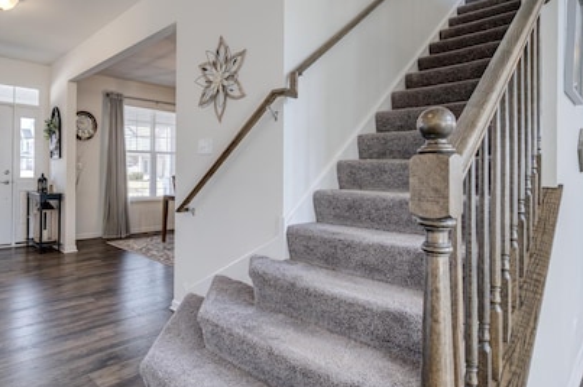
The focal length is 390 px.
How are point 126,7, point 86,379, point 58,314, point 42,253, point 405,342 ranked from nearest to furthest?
1. point 405,342
2. point 86,379
3. point 58,314
4. point 126,7
5. point 42,253

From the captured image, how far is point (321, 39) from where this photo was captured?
2.50 m

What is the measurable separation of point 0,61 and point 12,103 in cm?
58

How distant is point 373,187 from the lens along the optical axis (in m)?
2.50

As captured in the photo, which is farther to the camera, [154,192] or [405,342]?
[154,192]

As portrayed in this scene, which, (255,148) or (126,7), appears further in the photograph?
(126,7)

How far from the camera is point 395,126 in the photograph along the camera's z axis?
2920mm

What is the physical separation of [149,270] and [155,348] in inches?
94.1

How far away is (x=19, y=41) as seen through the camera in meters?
4.37

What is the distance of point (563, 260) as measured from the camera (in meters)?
1.95

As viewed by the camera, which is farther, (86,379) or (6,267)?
(6,267)

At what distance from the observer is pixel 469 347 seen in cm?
105

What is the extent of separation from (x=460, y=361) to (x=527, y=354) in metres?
0.54

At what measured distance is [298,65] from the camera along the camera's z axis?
2.31 m

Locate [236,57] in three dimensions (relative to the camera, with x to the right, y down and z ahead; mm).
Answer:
(-376, -908, 2496)

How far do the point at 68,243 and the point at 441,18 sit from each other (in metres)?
5.26

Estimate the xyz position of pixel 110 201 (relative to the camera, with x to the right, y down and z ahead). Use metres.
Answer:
(-2.93, 0.12, 5.92)

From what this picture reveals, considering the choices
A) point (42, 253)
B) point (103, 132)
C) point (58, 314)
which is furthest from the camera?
point (103, 132)

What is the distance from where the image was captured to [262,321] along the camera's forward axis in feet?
6.02

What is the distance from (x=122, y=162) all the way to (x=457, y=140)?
6.00 metres

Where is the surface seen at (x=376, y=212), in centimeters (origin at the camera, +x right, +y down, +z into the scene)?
(46, 10, 221)

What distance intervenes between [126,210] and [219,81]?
4245mm

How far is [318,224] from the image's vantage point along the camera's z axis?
237cm
